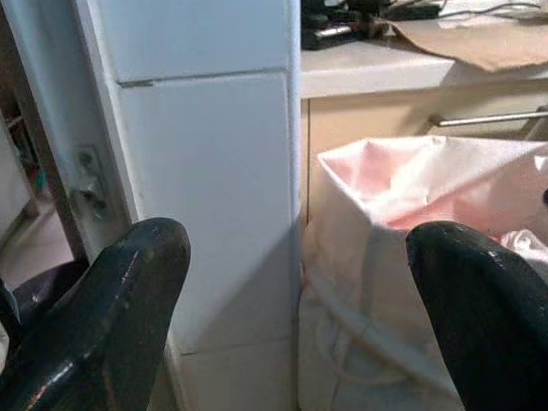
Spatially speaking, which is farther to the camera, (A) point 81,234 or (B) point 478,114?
(B) point 478,114

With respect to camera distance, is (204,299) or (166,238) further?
(204,299)

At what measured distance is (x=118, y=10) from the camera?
0.859 ft

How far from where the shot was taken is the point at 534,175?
527 millimetres

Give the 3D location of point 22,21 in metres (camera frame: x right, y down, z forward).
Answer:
(-0.156, -0.114, 0.247)

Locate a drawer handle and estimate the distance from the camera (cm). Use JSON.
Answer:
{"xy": [494, 118], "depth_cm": 62.8}

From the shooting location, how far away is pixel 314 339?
15.00 inches

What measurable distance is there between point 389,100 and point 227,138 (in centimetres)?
35.2

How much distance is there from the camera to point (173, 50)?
0.282 m

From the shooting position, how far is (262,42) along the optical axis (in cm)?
29.2

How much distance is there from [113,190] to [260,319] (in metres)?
0.209

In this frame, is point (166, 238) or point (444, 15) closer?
point (166, 238)

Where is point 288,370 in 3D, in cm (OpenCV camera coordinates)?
(1.6, 19.5, 48.1)

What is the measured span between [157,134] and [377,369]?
0.853 ft

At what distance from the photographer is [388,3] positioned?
808 millimetres

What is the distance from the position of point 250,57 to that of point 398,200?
0.333m

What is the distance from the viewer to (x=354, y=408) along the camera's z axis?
1.202 feet

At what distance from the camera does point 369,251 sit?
1.025 feet
